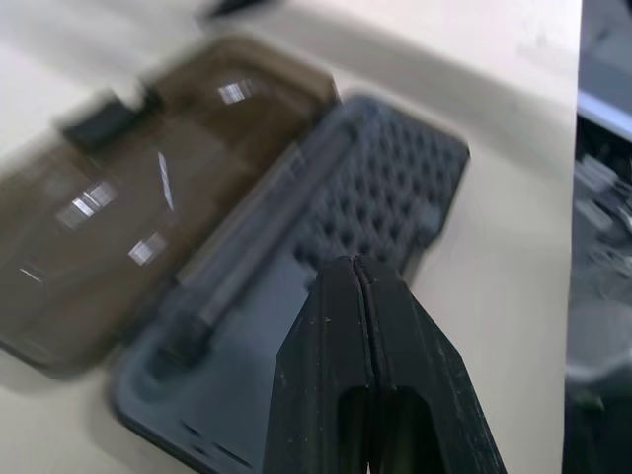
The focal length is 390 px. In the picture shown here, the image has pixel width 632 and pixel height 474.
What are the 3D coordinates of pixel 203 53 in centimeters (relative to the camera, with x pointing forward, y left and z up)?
(23.7, 6.8, 11.3)

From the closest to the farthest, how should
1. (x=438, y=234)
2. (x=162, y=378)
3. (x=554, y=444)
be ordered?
(x=162, y=378) < (x=554, y=444) < (x=438, y=234)

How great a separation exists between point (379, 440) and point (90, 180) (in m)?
0.166

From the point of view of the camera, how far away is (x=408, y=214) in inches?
7.42

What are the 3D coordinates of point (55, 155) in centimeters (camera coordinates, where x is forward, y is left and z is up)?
(17.4, 11.8, 3.8)

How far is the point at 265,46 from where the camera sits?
251 mm

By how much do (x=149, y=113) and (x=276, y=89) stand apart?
2.91 inches

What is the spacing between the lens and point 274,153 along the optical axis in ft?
0.671

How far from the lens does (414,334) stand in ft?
0.211

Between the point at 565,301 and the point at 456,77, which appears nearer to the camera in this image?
the point at 565,301

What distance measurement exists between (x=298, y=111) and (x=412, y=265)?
113mm

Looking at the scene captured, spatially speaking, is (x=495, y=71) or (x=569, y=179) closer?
(x=569, y=179)

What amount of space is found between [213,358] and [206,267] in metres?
0.036

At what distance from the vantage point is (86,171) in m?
0.173

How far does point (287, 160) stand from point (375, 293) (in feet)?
0.445

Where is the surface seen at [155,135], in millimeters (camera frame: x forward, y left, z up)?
(191, 79, 51)

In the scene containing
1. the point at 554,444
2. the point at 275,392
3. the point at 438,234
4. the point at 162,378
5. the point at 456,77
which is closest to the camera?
the point at 275,392

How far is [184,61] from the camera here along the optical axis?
0.229m

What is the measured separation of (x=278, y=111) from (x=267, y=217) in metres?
0.083

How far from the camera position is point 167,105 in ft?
0.667

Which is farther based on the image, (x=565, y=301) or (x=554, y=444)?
(x=565, y=301)

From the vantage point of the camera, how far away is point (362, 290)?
7.2 centimetres

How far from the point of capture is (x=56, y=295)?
137mm
